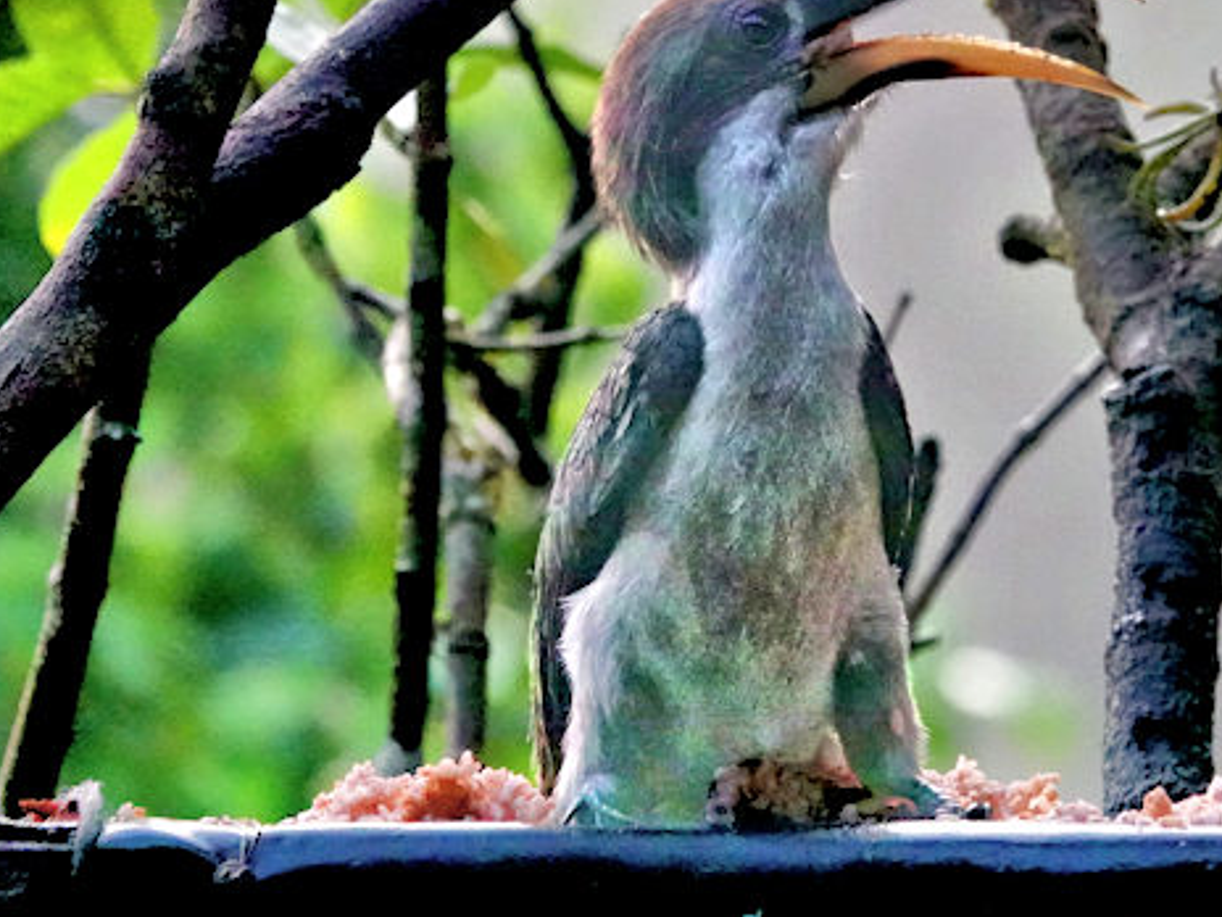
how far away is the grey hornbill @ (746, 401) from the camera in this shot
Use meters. 1.126 m
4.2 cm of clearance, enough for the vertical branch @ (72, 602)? yes
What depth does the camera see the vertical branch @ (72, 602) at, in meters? 1.246 m
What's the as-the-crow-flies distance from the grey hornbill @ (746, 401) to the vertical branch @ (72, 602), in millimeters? 272 mm
